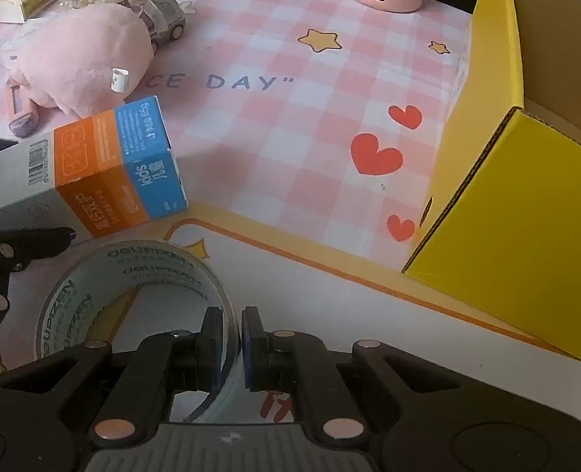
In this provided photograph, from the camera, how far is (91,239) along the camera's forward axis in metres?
0.195

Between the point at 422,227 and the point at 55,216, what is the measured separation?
18.4cm

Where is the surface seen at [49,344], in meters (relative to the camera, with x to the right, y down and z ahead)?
(-0.095, 0.045, 0.130)

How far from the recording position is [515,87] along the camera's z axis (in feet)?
0.331

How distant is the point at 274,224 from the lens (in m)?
0.211

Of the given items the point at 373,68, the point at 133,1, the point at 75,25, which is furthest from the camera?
the point at 373,68

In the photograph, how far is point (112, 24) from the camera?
0.193m

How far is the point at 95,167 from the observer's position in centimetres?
15.8

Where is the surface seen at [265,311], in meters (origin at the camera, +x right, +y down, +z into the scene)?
(-0.012, 0.037, 0.188)

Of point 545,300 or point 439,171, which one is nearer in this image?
point 545,300

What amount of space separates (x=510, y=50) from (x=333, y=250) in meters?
0.132

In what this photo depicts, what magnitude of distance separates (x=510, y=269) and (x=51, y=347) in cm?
19.8

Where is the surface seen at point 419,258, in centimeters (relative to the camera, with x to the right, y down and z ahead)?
(6.4, 1.1, 18.4)

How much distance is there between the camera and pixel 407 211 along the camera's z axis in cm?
22.1

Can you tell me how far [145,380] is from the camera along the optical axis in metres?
0.070

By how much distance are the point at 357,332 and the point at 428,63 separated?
236mm

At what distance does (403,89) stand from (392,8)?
123mm

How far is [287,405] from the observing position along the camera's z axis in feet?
0.545

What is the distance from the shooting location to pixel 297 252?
0.204 m

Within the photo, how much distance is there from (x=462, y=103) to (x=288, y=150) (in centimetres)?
11.1

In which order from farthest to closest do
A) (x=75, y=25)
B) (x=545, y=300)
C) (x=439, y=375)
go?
(x=75, y=25) > (x=545, y=300) > (x=439, y=375)

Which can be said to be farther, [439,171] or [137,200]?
[439,171]

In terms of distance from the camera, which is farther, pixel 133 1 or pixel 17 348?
pixel 133 1
